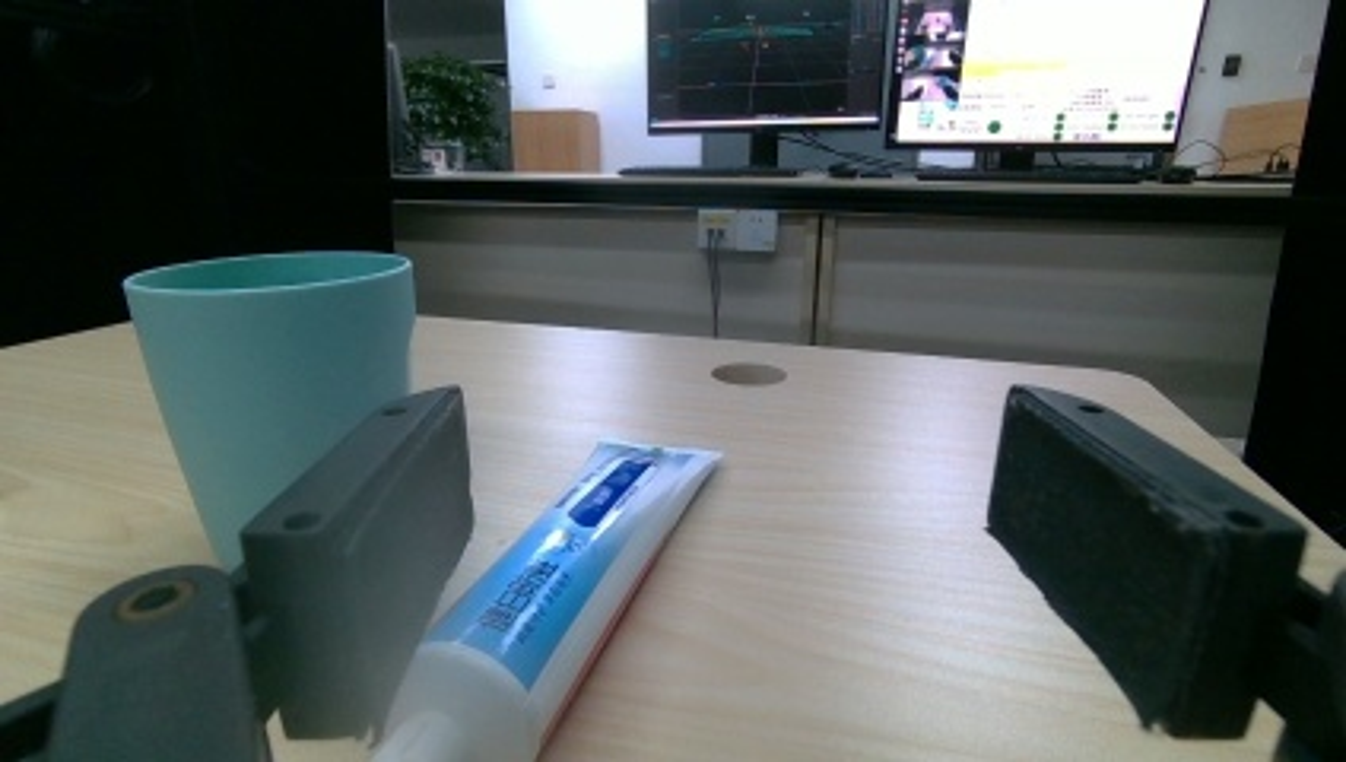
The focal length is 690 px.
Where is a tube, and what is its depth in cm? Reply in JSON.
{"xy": [506, 652], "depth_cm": 15.0}
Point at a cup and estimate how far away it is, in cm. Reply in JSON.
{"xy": [274, 331], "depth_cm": 20.0}
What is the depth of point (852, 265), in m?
1.435
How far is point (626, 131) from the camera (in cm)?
283.4
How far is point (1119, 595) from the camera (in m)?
0.071
